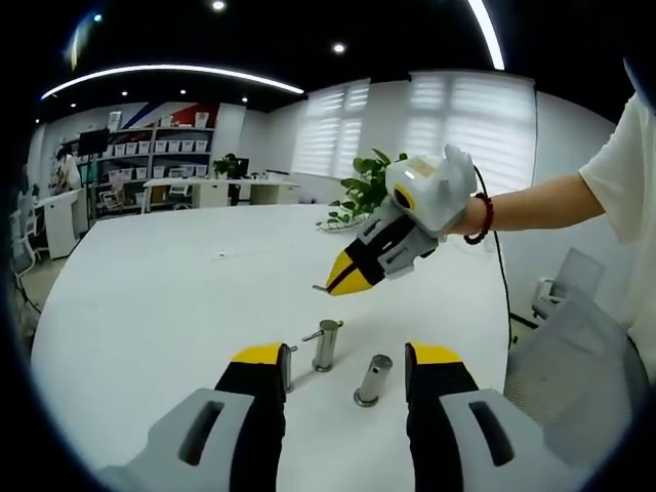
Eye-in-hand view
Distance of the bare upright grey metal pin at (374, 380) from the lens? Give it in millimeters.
171mm
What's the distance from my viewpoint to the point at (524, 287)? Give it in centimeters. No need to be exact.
171cm
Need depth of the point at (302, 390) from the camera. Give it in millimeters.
193mm
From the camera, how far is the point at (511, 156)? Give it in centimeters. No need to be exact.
163cm
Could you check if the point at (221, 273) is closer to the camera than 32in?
yes
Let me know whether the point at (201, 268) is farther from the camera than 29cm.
yes
